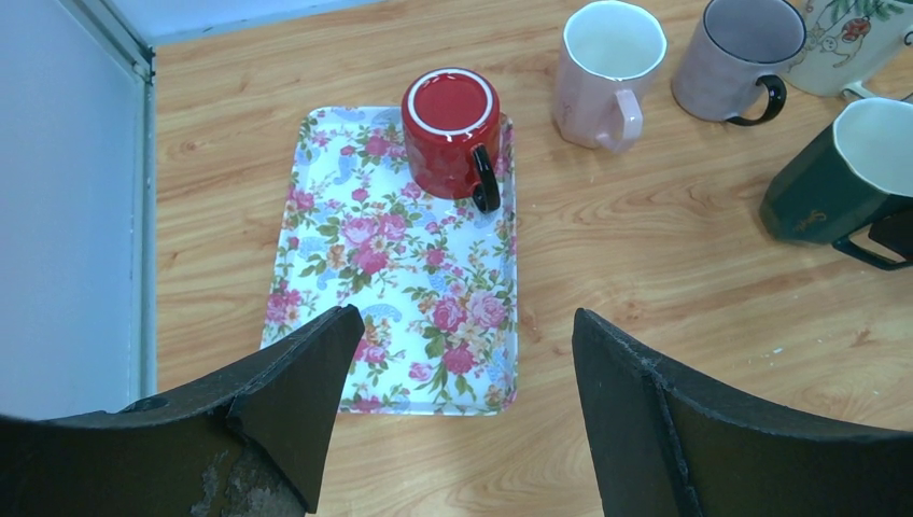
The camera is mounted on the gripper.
**Question:** Going sideways, which direction moves the gripper away from the floral tray @ <391, 250>: right or left?
**Answer:** Right

**Question:** Judging by the image, which way, down or up, should the red mug go to reach the floral tray @ <391, 250>?
**Answer:** Down

**Question:** Should the gripper move right or left so that it ends up closer to the red mug?
**Answer:** Left

